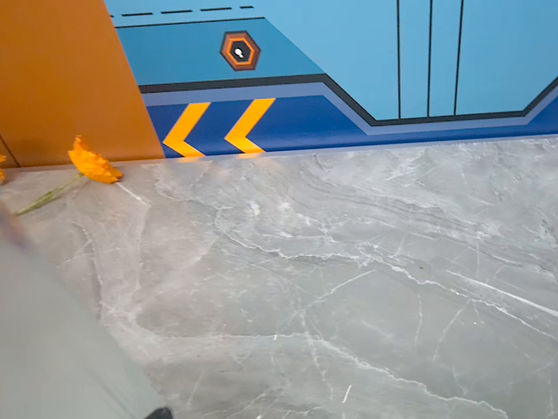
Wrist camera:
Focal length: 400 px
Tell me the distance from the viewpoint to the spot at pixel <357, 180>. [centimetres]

Approximately 44 centimetres.

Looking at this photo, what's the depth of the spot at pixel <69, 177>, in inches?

Depth: 22 inches.

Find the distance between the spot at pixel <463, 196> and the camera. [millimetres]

Somewhere near 383 millimetres.

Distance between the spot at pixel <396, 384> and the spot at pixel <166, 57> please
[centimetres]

Looks like 43 centimetres.

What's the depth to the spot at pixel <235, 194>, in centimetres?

I'd say 47 centimetres.

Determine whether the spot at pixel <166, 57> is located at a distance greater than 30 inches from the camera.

no

